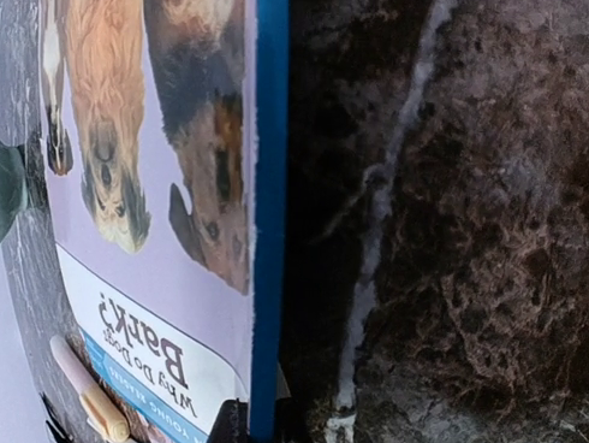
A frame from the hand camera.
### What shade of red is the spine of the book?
The spine is blue, not red.

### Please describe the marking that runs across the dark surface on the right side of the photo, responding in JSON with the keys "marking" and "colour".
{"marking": "irregular vein", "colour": "white"}

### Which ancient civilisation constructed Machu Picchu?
The Inca civilisation

### Are the camera and the surface at (45, 350) more than 30 inches apart? Answer in JSON.
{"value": false}

### Can you tell me which is farther away, the book @ (149, 98) or the table @ (486, 219)? Answer in JSON.
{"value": "book"}

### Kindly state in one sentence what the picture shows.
The picture shows an upside-down children's book with dogs on its cover, beside a dark, marble-like surface, with a pale pen-like object near the lower left.

